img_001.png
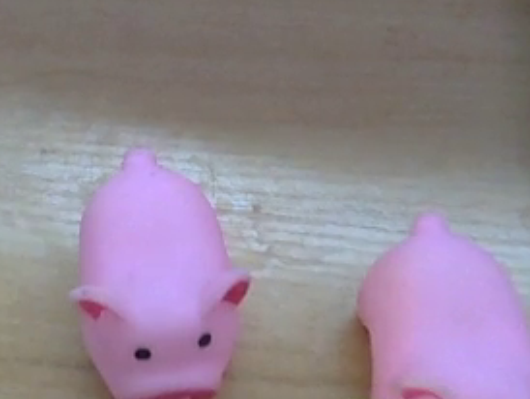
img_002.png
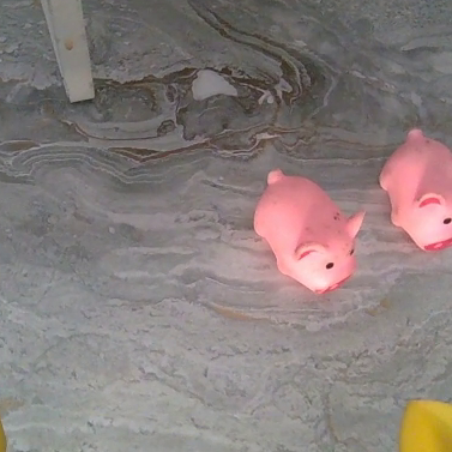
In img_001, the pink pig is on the left.
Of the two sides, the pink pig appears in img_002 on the right.
